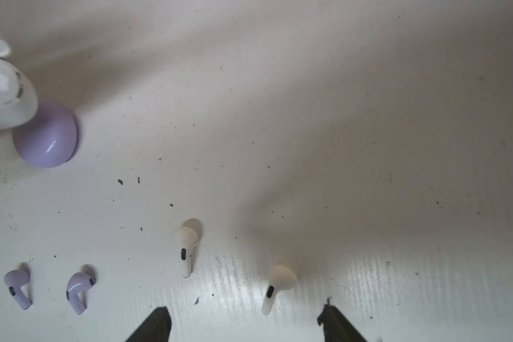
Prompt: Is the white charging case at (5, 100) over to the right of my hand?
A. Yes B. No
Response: B.

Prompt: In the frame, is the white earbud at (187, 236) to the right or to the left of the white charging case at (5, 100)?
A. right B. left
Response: A.

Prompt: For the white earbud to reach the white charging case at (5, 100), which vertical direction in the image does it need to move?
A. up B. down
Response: A.

